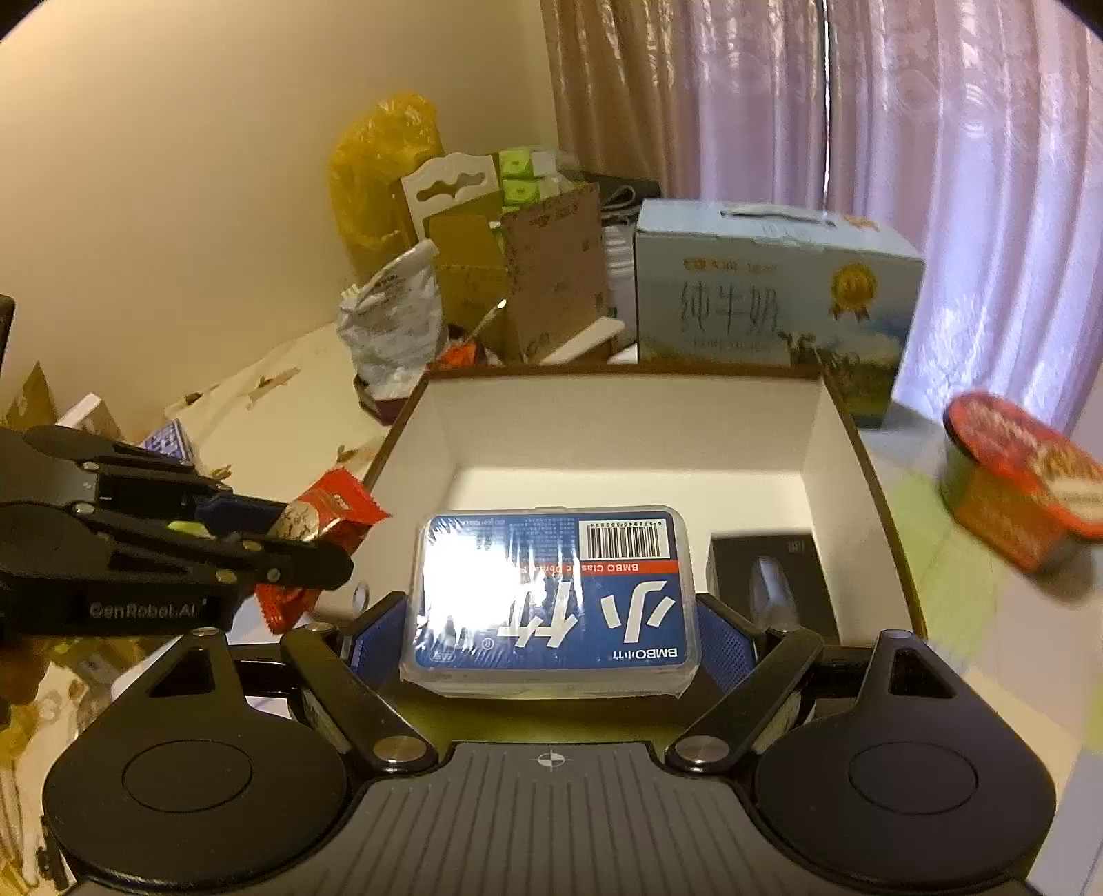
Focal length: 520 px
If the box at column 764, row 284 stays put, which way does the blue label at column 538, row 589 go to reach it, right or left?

Right

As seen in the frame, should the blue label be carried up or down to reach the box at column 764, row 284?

Up

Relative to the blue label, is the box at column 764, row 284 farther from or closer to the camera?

Farther

